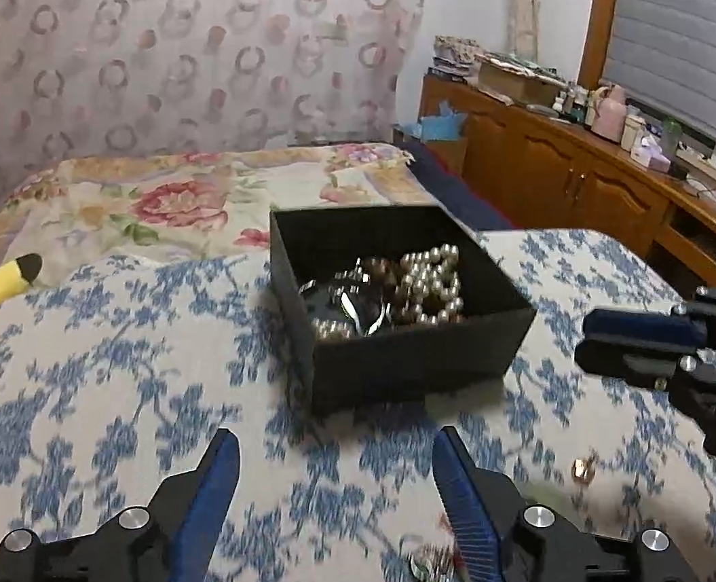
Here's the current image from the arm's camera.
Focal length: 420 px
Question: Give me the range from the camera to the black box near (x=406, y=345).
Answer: 199 millimeters, roughly.

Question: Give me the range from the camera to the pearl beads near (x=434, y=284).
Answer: 279 millimeters, roughly.

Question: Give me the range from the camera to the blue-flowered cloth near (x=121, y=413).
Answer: 197 millimeters, roughly.

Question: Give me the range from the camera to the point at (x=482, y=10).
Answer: 1974 millimeters, roughly.

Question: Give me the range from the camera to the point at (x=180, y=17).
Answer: 1487 millimeters, roughly.

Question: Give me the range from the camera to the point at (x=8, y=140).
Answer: 1386 millimeters, roughly.

